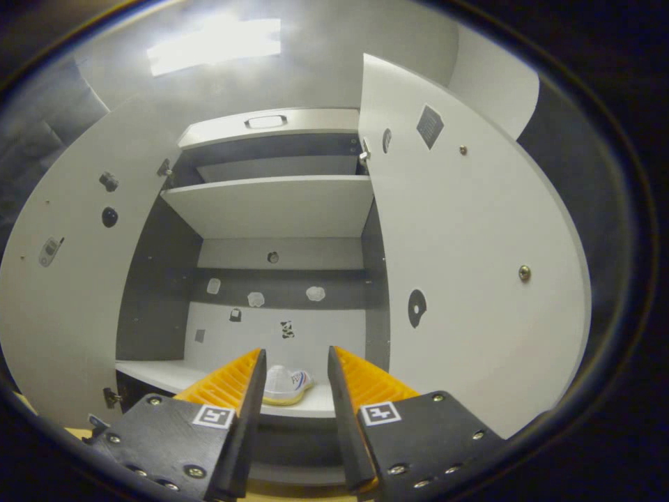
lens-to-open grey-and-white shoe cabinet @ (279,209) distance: 51.7 cm
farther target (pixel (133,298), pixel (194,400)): Pixel (133,298)
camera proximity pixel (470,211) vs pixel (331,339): Pixel (470,211)
